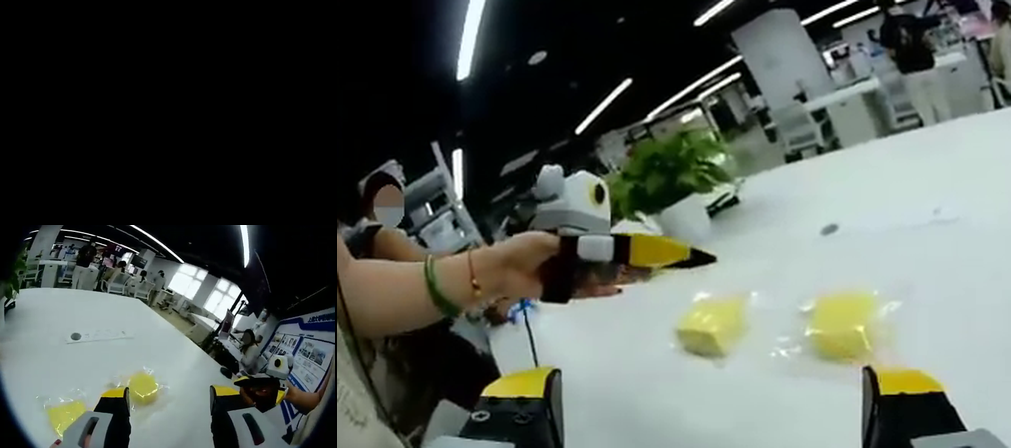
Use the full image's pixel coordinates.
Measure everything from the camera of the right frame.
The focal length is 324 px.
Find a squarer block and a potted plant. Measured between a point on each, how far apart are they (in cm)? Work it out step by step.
Squarer block: pixel (711, 323), depth ≈ 43.0 cm
Potted plant: pixel (671, 168), depth ≈ 84.1 cm
Offset across the image ≈ 31.3 cm
Depth offset = 84.1 - 43.0 = 41.1 cm
Total distance = √(offset across the image² + depth offset²) = √(31.3² + 41.1²) = 51.7 cm
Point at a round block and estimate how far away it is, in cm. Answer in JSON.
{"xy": [844, 323], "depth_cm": 30.7}
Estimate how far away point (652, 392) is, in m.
0.409
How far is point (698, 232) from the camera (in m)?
0.907
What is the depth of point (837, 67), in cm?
502.9
